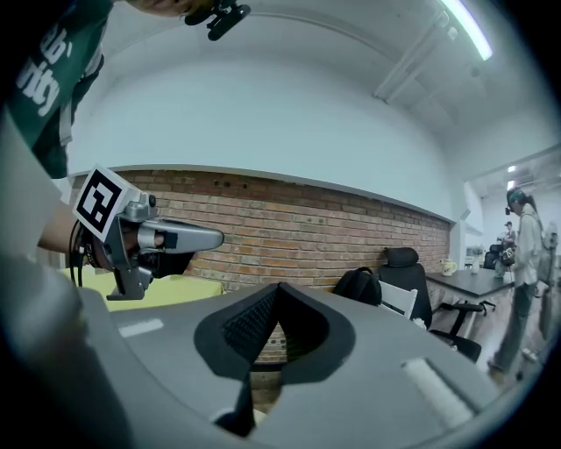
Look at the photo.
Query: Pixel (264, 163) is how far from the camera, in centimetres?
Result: 72.2 centimetres
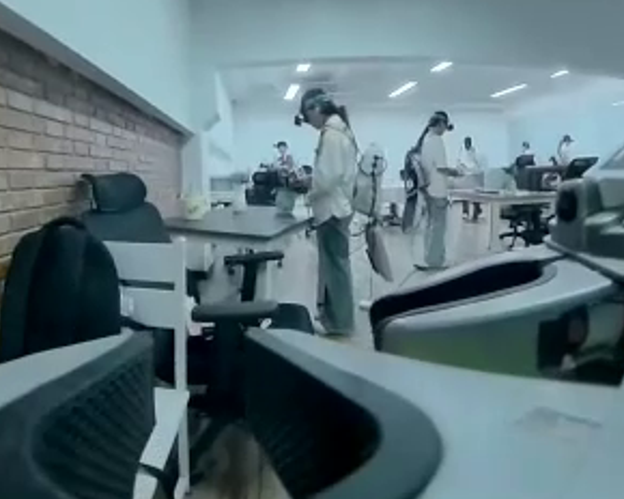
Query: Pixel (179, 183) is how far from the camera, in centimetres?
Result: 270.4 centimetres
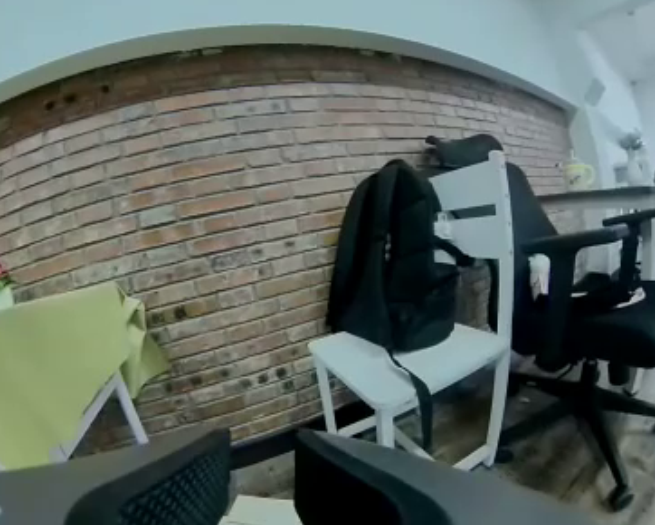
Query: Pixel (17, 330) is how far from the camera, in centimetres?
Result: 21.9 centimetres
